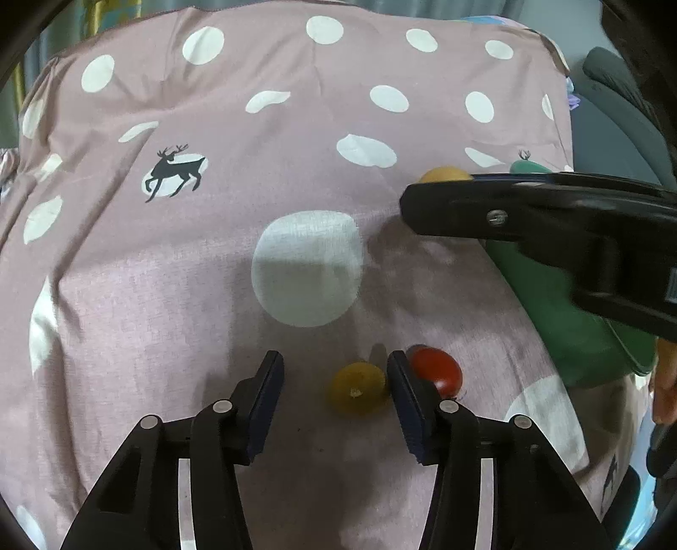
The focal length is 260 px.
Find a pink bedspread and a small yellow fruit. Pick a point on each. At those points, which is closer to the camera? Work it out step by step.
Pink bedspread: pixel (211, 275), depth ~ 12.6 cm
Small yellow fruit: pixel (358, 387), depth ~ 10.4 cm
Compare the depths: 10.4 < 12.6
Closer to the camera: small yellow fruit
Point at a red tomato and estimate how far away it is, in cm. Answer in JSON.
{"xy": [438, 370], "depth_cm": 11.3}
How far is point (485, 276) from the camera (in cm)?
14.4
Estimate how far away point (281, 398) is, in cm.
11.7
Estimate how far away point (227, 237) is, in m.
0.126
